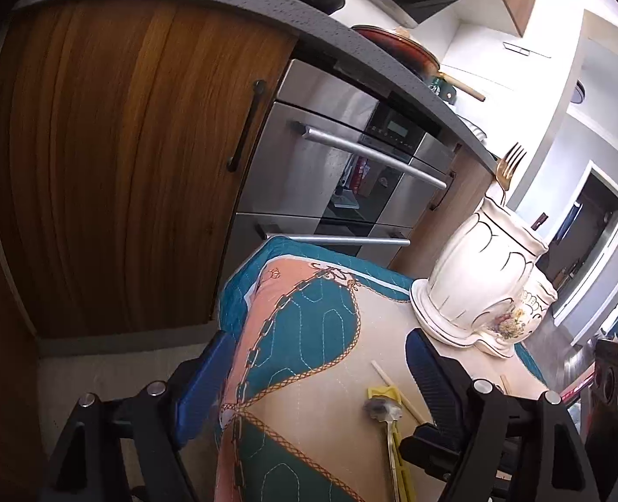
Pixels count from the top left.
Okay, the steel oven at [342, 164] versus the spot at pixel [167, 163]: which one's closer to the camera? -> spot at pixel [167, 163]
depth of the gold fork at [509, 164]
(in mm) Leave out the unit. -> 224
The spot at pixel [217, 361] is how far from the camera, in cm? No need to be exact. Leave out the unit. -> 9
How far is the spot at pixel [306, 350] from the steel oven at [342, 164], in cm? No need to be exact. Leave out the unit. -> 42
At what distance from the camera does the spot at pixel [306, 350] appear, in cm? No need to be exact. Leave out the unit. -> 18
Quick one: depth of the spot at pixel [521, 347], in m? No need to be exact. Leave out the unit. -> 0.31
